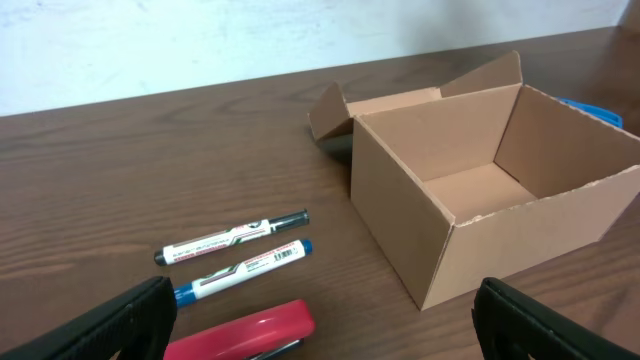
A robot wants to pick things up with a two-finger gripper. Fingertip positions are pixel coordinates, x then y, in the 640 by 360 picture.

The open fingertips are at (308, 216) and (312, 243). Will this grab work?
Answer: No

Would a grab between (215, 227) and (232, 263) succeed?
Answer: Yes

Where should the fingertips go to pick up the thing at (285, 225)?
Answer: [[238, 220], [242, 261]]

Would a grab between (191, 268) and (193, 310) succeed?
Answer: No

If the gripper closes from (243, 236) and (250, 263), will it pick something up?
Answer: No

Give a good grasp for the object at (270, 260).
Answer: [[245, 257], [257, 290]]

